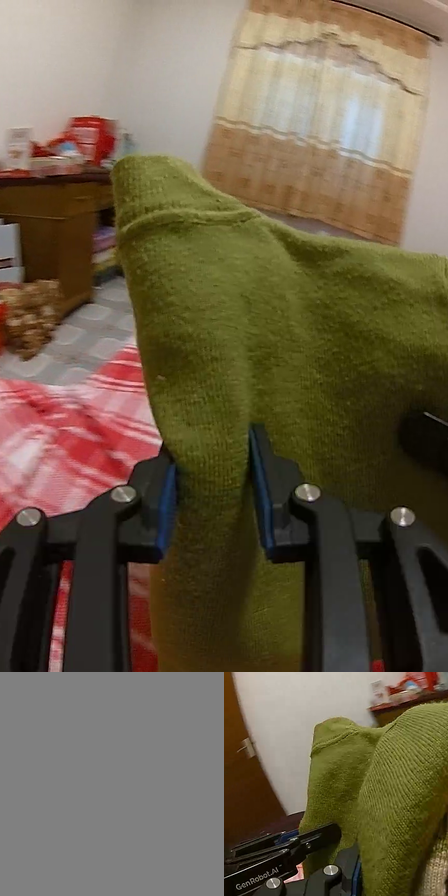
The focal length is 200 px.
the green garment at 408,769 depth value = 3 in.
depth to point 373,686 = 65 in.
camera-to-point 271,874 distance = 6 in.
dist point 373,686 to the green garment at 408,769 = 73 in.
